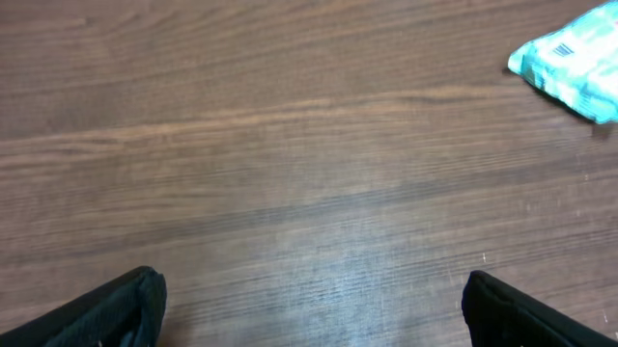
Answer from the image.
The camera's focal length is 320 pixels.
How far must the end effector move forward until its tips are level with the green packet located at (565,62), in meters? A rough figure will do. 0.15 meters.
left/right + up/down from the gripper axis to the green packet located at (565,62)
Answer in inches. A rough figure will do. Right by 7 inches, up by 2 inches.
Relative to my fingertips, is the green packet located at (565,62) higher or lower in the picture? Higher.
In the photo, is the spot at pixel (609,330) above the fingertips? No.
